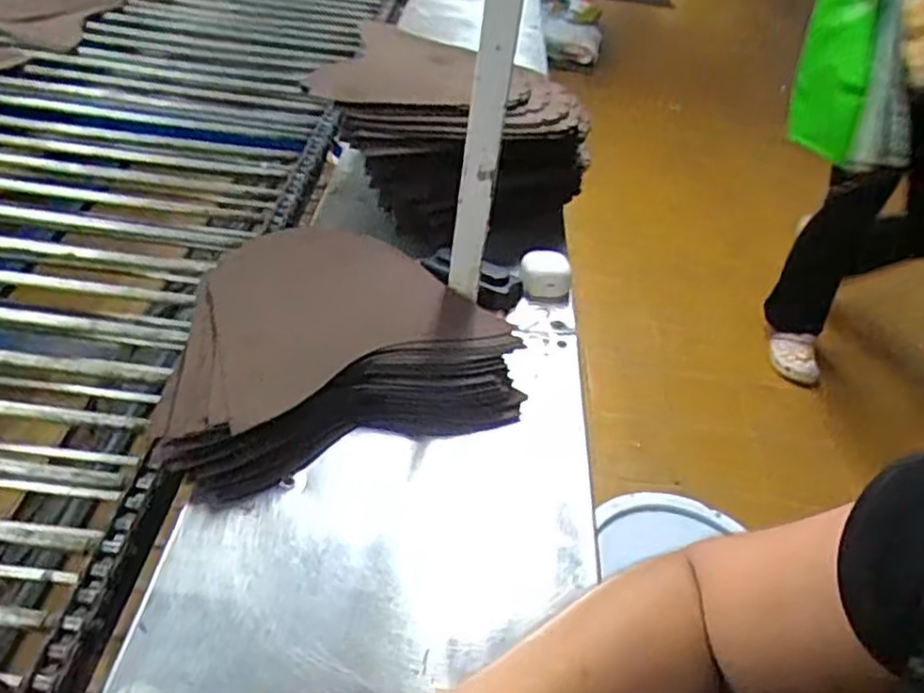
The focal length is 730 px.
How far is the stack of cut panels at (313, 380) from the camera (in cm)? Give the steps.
Edges: (153, 452), (522, 346)
Actual span ≈ 33.7 cm
Span in pixels = sqrt((522 - 153)^2 + (452 - 346)^2) = 384 px
Distance = focal length * actual span / span in pixels = 730 * 33.7 / 384 = 64.1 cm
